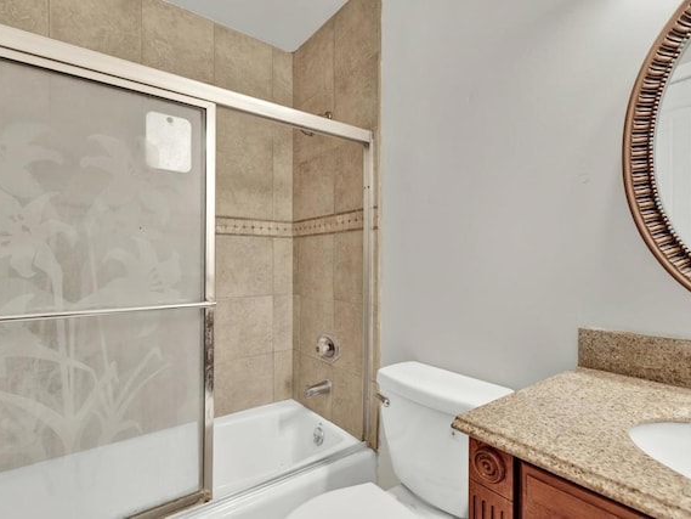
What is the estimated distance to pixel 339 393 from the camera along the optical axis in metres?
1.90

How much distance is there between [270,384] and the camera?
7.14 feet

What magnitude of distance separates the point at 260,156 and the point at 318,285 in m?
0.82

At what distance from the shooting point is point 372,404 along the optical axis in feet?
5.66

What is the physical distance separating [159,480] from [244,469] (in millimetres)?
752

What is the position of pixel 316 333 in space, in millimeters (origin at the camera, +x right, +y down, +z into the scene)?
(-164, 414, 2071)

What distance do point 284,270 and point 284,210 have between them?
36cm

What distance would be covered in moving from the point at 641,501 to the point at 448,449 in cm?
63

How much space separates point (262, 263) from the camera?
214cm

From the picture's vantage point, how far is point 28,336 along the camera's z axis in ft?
3.38

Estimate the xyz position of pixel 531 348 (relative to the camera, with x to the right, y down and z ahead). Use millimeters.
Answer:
(547, 261, 1097)

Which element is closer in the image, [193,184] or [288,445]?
[193,184]

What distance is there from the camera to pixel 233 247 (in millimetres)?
2038

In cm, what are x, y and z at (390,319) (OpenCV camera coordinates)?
(19, 25, 159)

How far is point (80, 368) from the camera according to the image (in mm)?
1103

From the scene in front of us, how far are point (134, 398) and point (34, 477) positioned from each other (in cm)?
31

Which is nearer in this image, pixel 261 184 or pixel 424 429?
pixel 424 429

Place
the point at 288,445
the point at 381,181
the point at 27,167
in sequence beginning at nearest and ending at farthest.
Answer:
the point at 27,167
the point at 381,181
the point at 288,445

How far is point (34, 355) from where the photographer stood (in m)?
1.04

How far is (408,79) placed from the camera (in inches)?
58.9

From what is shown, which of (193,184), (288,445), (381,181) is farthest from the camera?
(288,445)

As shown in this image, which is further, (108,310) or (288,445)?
(288,445)

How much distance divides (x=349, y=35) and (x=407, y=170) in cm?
83
